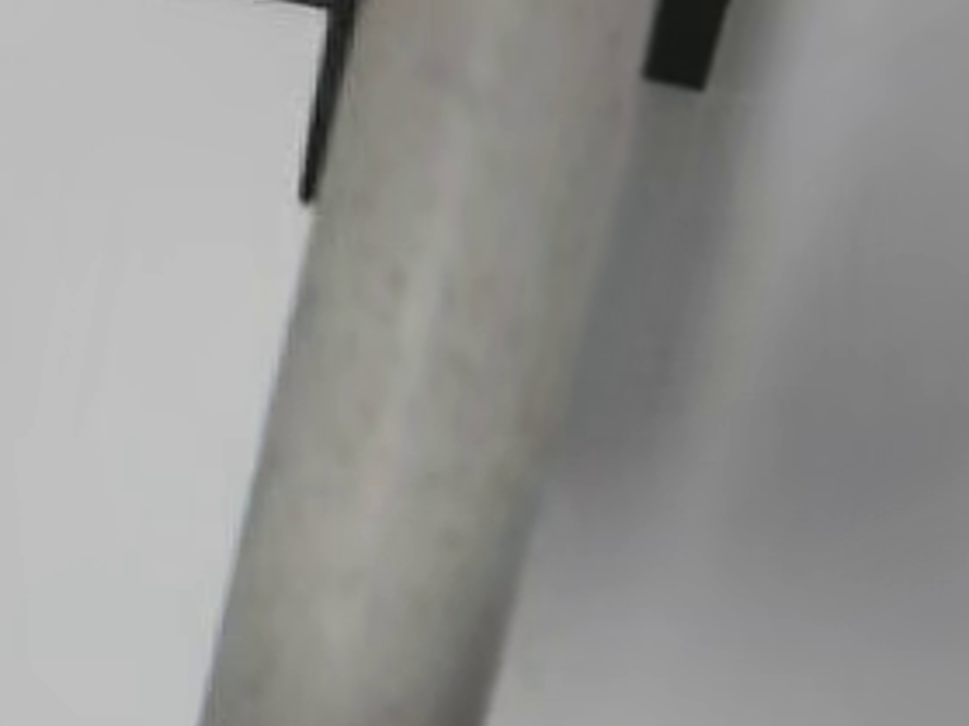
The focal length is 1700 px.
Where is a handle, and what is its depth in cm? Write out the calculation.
Location: (432, 394)
Opposite edges: (272, 393), (546, 455)
Apparent span = sqrt((546 - 272)^2 + (455 - 393)^2) = 281 px
Physical span ≈ 1.9 cm
Distance = focal length * physical span / apparent span = 1700 * 1.9 / 281 = 11.5 cm
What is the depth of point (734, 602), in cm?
27.5
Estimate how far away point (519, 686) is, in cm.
28.3
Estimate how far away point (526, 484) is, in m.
0.12
